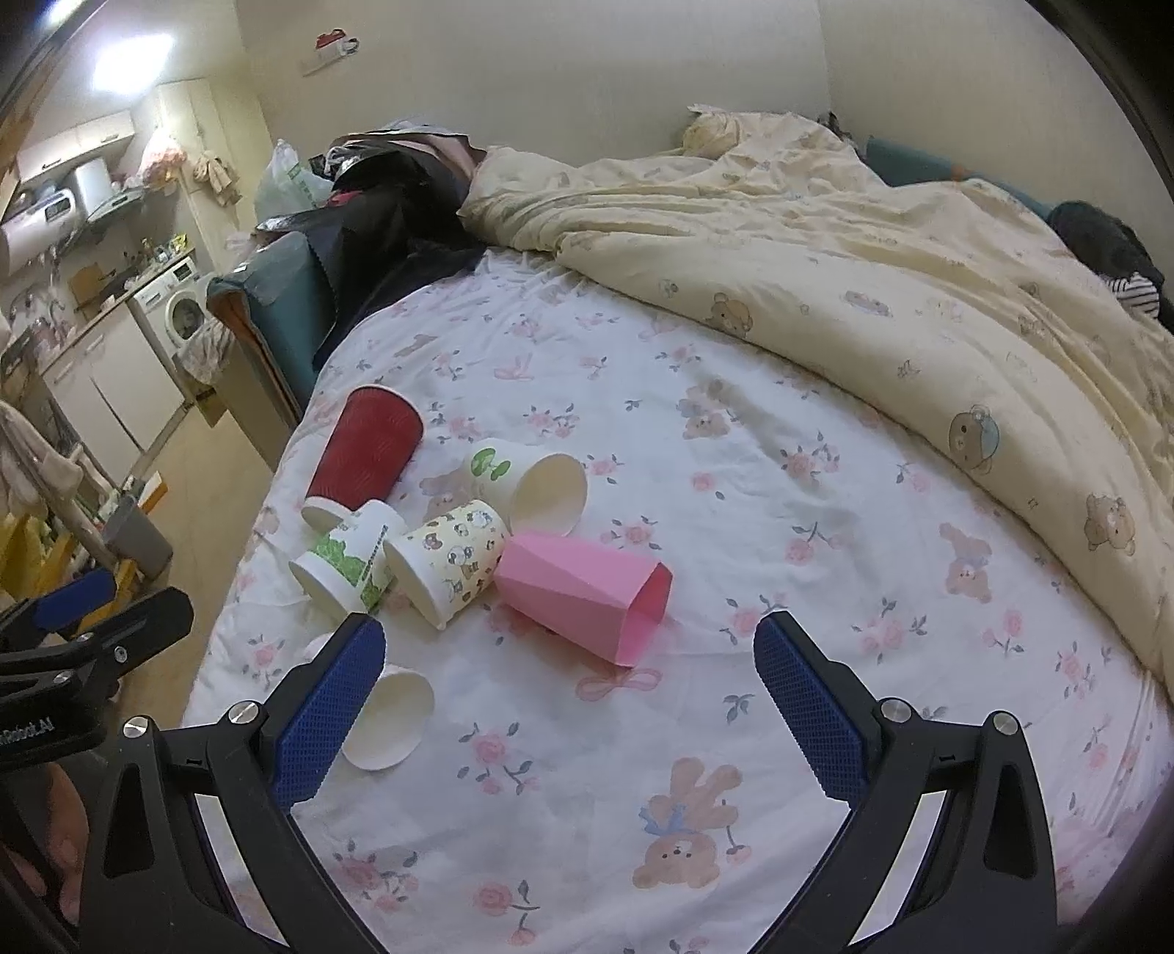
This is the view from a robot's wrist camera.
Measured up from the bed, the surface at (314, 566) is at 6 cm.
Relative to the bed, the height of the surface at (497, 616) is 0 cm.
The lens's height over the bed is 27 cm.
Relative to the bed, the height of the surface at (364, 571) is 4 cm.
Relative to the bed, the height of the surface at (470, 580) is 4 cm.
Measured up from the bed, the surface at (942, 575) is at 2 cm.
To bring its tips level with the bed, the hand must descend 15 cm.
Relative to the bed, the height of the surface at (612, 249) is 7 cm.
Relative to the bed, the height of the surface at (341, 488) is 5 cm.
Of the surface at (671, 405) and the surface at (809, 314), the surface at (671, 405) is lower.
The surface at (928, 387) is 7 cm above the bed.
